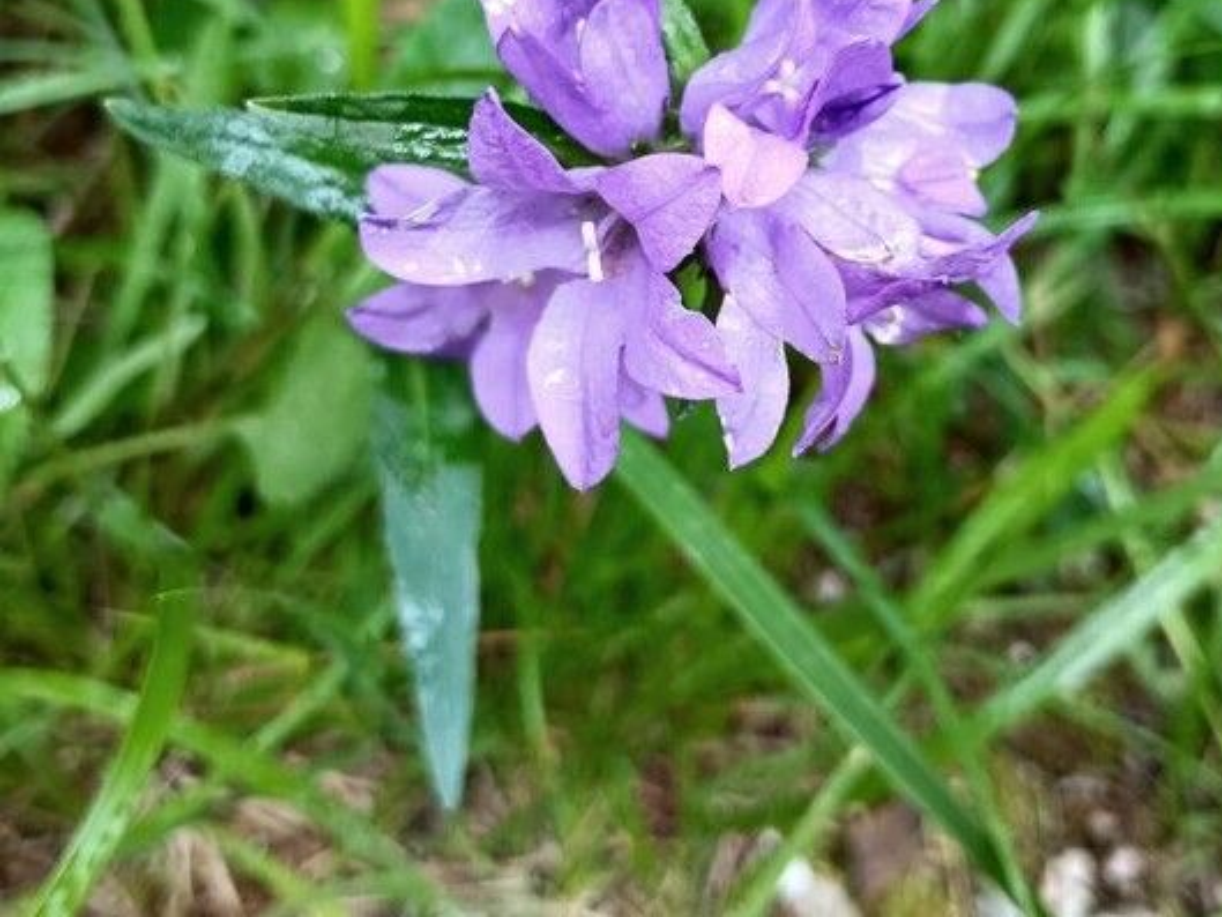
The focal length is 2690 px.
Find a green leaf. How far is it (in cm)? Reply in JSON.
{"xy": [798, 643], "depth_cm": 27.7}
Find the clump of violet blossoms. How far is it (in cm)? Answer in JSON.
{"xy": [738, 204], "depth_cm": 23.5}
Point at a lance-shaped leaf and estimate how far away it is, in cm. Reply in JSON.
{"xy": [430, 553], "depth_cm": 26.8}
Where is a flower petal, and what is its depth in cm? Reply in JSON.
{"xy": [479, 239], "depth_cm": 24.2}
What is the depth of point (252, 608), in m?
0.321
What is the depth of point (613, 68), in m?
0.239
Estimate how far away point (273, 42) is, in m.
0.345
